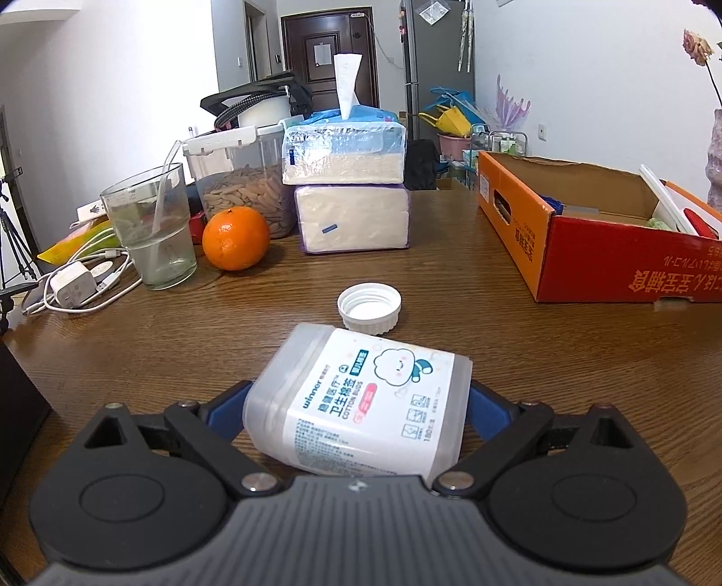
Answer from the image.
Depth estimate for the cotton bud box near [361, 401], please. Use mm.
116mm, roughly.

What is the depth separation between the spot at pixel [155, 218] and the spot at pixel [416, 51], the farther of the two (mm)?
Estimated 1910mm.

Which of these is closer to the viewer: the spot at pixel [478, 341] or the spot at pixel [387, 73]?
The spot at pixel [478, 341].

